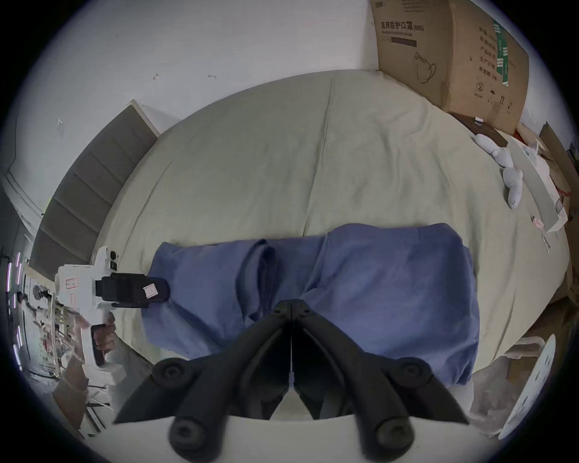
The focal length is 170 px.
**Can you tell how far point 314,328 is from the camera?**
~6.9 cm

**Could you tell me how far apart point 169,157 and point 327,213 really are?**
~61.4 cm

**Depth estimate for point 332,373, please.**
~4.9 cm

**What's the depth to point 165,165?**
~46.9 cm

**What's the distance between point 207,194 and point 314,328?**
~31.2 cm

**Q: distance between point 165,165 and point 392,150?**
~66.4 cm

